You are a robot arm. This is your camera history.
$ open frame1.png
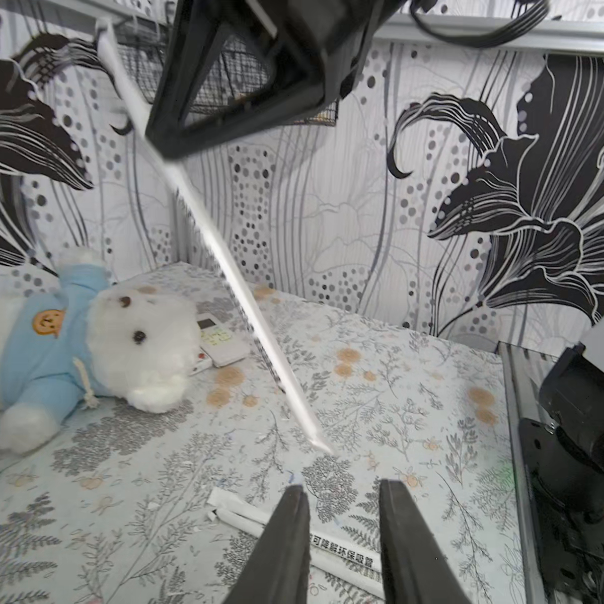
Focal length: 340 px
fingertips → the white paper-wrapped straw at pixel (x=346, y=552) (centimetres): 24.2
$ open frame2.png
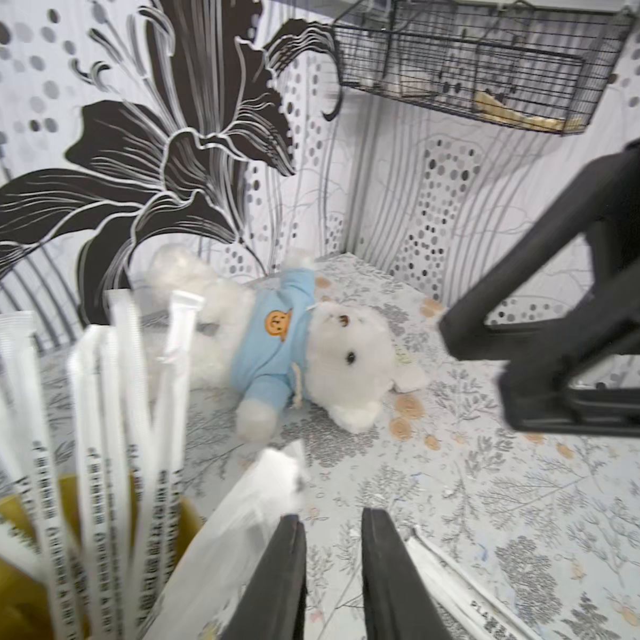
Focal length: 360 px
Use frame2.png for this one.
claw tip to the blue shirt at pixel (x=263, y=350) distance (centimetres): 30.9
